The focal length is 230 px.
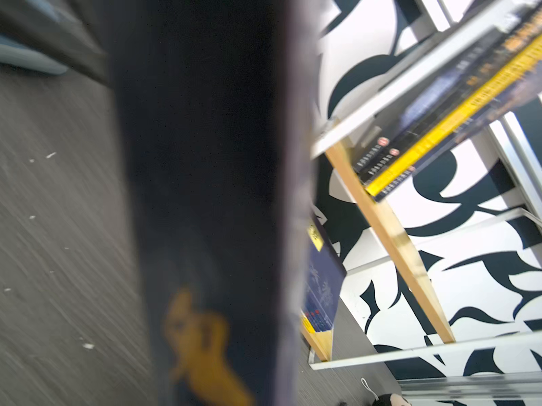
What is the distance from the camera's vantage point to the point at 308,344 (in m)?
0.421

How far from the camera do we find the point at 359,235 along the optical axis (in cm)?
60.4

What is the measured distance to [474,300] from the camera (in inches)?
23.71

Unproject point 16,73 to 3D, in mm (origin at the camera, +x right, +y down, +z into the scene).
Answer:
(-271, -131, 208)

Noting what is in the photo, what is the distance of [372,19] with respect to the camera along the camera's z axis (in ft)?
1.438

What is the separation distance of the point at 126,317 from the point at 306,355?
318 millimetres

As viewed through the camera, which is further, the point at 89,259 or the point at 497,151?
the point at 497,151

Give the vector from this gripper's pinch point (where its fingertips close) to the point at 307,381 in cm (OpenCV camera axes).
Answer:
(7.0, 21.9, 28.4)

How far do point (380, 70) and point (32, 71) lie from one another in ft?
1.765

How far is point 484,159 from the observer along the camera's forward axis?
487mm

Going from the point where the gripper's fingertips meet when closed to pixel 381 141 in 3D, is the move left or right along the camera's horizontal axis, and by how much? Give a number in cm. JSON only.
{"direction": "right", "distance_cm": 13.2}

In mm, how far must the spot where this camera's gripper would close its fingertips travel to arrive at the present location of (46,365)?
173

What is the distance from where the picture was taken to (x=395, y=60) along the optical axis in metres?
0.456

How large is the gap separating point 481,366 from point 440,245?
35.4cm

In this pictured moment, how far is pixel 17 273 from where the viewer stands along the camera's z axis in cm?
15.2

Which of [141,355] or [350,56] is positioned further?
[350,56]

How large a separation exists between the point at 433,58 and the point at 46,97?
38.2 centimetres

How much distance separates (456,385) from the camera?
2.246ft

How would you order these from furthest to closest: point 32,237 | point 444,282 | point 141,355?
point 444,282, point 32,237, point 141,355

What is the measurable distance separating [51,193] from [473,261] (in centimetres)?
76.0

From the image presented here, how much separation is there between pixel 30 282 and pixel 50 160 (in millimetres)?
115

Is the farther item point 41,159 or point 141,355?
point 41,159

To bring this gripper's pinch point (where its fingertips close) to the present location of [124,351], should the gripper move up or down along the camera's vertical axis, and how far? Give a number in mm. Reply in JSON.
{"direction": "down", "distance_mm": 75}

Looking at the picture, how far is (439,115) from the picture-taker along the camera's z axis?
246 mm

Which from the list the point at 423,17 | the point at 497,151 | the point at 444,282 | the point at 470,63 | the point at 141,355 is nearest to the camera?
the point at 141,355

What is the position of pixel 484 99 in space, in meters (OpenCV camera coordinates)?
(0.191, -0.088, 0.238)

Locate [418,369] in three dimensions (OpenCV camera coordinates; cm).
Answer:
(41.6, 45.0, 71.7)
